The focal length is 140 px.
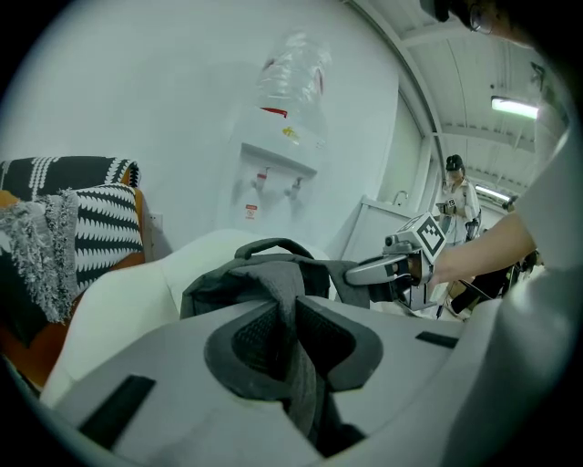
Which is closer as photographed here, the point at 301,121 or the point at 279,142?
the point at 279,142

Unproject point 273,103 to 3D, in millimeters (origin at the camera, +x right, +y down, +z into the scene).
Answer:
(-72, -571, 484)

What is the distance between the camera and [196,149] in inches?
19.33

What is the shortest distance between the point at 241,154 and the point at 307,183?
226 millimetres

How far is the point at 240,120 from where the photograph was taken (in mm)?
281

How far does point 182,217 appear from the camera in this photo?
56.8cm

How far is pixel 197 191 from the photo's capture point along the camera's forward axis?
562 millimetres

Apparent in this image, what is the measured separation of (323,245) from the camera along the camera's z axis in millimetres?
1060

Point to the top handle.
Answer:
(268, 243)

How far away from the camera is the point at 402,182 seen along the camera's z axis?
1.66 m

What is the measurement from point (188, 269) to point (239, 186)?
0.25m

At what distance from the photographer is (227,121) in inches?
19.71

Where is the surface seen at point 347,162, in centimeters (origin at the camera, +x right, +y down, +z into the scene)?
(40.8, -48.5, 87.8)

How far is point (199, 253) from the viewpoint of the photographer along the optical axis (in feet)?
0.79

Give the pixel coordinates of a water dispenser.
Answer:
(273, 173)

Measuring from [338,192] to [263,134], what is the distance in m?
0.74

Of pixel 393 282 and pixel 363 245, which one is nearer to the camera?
pixel 393 282

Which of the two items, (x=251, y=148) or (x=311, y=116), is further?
(x=311, y=116)

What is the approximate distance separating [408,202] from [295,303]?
302.9 centimetres
